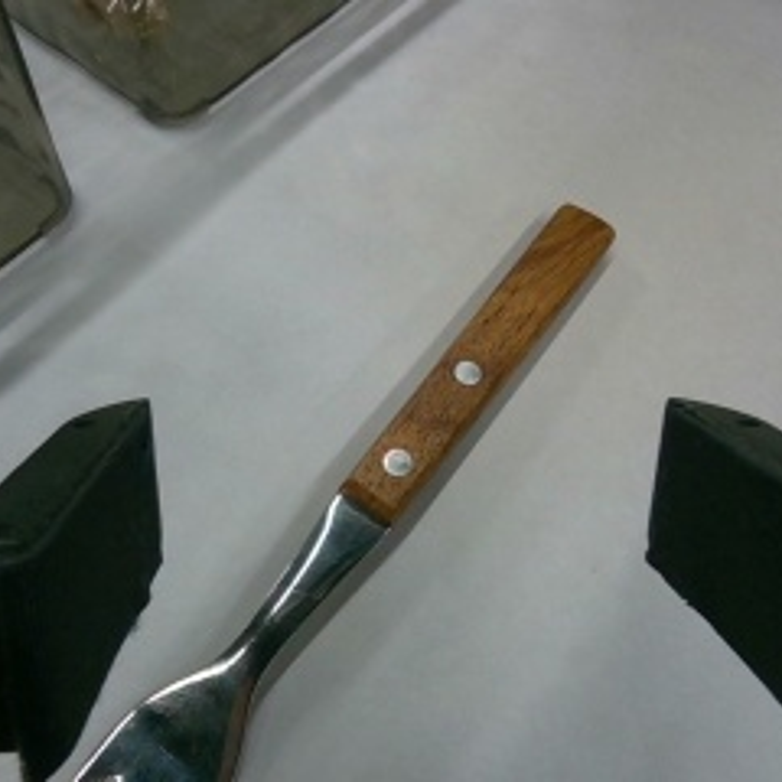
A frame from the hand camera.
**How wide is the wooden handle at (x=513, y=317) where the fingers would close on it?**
about 1.4 cm

